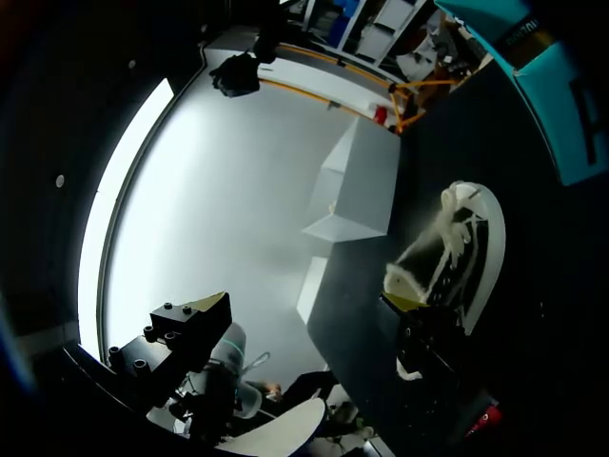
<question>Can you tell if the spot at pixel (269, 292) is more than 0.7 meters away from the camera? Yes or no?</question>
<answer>yes</answer>
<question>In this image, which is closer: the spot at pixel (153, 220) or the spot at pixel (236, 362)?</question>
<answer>the spot at pixel (236, 362)</answer>
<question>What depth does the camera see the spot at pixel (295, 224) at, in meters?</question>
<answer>~1.72 meters</answer>
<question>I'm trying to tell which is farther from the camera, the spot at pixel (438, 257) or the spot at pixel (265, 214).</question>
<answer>the spot at pixel (265, 214)</answer>
